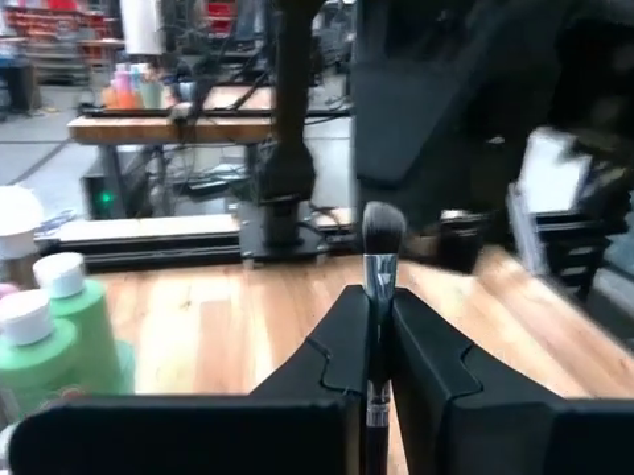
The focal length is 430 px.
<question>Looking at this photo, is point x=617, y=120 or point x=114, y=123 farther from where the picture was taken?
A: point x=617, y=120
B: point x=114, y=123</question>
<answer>B</answer>
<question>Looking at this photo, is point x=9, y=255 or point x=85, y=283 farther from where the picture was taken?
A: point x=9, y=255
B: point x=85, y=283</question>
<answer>A</answer>
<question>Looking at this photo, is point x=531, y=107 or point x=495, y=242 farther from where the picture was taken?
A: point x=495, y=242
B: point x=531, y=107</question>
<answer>A</answer>
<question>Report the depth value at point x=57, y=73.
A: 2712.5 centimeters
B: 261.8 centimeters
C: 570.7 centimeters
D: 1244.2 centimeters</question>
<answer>C</answer>
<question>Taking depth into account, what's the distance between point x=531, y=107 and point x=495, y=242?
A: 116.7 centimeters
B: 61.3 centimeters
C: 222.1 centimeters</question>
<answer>B</answer>
